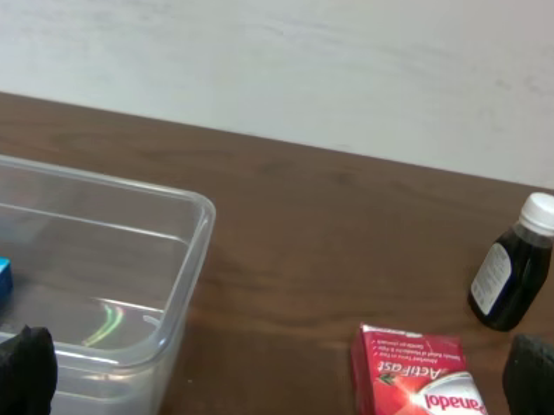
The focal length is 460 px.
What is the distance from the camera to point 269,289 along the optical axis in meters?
0.363

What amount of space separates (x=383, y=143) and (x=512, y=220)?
185 millimetres

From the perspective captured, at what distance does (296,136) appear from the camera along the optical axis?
608mm

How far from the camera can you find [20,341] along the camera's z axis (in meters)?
0.087

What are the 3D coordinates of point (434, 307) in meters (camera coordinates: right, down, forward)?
(0.131, 0.084, 0.378)

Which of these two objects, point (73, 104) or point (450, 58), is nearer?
point (450, 58)

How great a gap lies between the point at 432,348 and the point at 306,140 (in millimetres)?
373

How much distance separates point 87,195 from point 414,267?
11.43 inches

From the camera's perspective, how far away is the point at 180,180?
19.03 inches

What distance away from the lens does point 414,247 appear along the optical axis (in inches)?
17.73

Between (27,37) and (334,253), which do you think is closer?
(334,253)

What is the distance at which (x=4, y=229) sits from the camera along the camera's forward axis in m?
0.297

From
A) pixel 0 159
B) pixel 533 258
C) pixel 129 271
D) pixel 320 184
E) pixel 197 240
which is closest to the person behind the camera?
pixel 197 240

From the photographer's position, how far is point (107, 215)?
281mm

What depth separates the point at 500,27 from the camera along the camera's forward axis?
530 mm

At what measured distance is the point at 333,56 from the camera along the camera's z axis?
0.554m

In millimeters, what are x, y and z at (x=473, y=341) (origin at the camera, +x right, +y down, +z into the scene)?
(153, 104, 352)

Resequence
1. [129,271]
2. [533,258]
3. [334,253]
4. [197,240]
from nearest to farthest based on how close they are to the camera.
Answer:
[197,240]
[129,271]
[533,258]
[334,253]

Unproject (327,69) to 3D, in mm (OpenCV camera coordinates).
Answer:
(63, -171, 561)

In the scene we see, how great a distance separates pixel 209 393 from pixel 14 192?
171 millimetres

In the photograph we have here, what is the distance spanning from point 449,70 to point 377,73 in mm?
88

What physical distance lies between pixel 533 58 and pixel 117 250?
529mm
